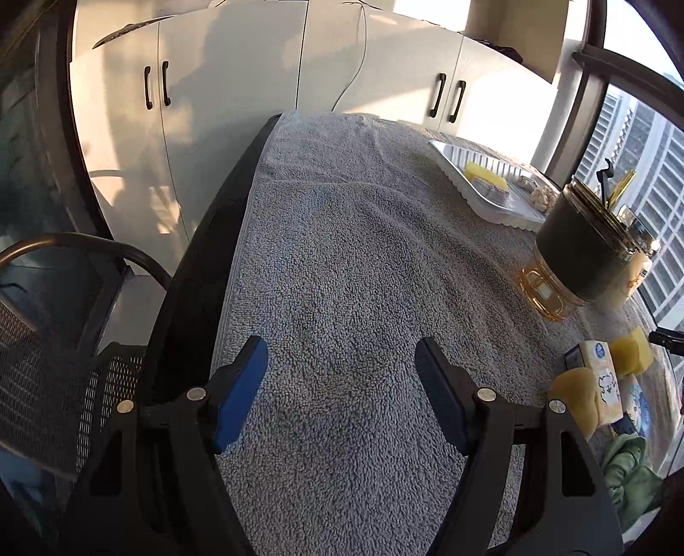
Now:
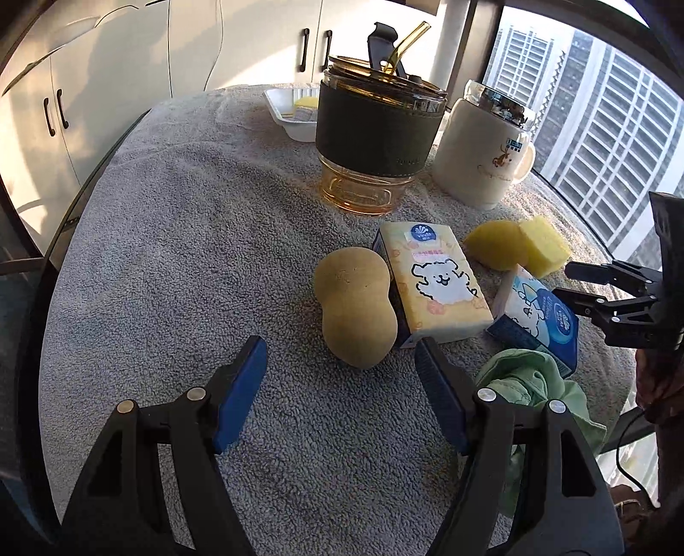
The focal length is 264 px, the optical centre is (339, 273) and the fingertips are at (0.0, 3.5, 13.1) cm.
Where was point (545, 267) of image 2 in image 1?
[639, 373]
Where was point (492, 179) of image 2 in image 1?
[621, 295]
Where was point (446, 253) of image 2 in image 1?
[609, 368]
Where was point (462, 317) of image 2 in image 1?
[615, 414]
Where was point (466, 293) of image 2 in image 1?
[616, 398]
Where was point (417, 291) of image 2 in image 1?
[601, 398]
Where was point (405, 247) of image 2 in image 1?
[594, 363]
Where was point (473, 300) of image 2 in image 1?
[618, 403]
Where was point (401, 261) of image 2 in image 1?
[594, 375]
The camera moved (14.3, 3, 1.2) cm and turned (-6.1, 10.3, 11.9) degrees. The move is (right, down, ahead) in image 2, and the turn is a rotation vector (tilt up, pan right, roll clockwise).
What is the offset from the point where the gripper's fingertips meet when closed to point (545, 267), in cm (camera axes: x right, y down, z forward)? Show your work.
Match in image 1: (639, 373)
Lens distortion: too large to triangulate
Estimated depth ~ 17.4 cm
Right of the camera ~ 17.5 cm
Down from the camera ~ -0.5 cm
Offset = (right, down, depth) - fingertips = (17.5, -0.5, 17.4) - (0.0, 3.5, 13.1) = (17.5, -4.0, 4.3) cm
Would the fingertips close on that exact spot? no
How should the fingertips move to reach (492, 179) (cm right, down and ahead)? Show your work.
Match in image 1: (621, 295)
Lens distortion: too large to triangulate
Estimated depth ~ 21.1 cm
Right of the camera ~ 14.6 cm
Down from the camera ~ -9.0 cm
Offset = (right, down, depth) - fingertips = (14.6, -9.0, 21.1) - (0.0, 3.5, 13.1) = (14.6, -12.5, 8.0) cm
Would the fingertips close on that exact spot? no
